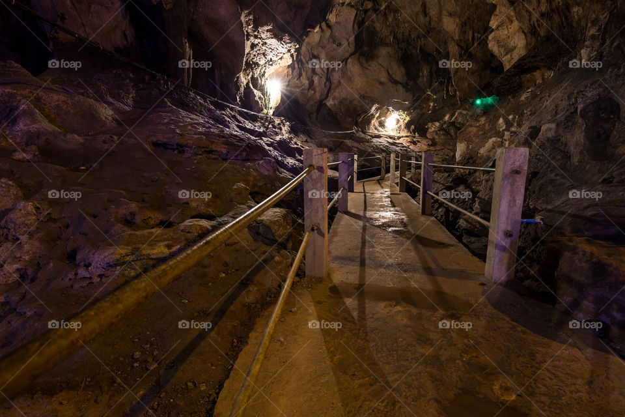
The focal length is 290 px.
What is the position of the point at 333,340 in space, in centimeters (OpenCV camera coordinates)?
(14, 85, 186)

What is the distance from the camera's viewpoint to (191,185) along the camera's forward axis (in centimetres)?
462

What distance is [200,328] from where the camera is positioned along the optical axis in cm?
212

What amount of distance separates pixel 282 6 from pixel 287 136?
518 cm

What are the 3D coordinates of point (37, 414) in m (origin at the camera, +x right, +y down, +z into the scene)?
(-1.47, 1.10, 1.54)

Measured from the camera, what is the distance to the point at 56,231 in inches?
120

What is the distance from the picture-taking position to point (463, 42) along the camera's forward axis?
13.3m

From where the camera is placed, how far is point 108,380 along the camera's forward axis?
1738 mm

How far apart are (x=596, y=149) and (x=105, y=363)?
34.4ft

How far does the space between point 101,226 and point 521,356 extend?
12.6 ft

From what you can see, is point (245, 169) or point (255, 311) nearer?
point (255, 311)

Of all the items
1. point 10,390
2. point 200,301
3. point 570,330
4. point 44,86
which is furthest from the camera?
point 44,86

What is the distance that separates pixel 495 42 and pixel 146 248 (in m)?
14.3

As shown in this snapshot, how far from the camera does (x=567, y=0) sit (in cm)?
899

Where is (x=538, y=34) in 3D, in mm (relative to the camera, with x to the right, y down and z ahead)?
(7867, -6074, 10055)

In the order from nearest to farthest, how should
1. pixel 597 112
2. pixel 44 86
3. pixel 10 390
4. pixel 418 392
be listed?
pixel 10 390
pixel 418 392
pixel 44 86
pixel 597 112

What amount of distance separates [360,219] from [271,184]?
1.91 meters

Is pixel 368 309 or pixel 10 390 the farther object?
pixel 368 309

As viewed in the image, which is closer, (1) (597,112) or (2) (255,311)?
(2) (255,311)

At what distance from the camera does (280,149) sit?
9.92m

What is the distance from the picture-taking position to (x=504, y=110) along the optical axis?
41.6 ft

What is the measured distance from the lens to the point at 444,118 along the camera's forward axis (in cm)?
1917

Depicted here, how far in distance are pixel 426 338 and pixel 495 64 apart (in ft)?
51.0
